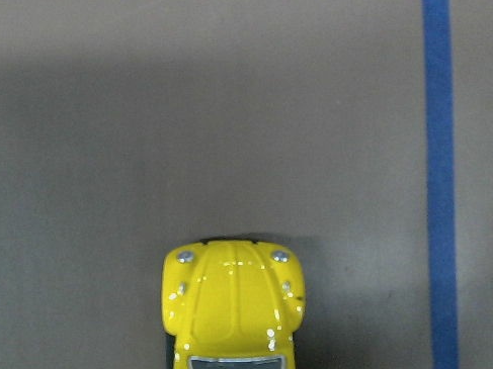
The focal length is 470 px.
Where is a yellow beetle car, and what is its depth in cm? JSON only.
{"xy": [234, 293], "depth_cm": 14.4}
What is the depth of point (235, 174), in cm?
17.3
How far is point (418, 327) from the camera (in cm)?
17.7
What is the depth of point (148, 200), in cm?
17.3
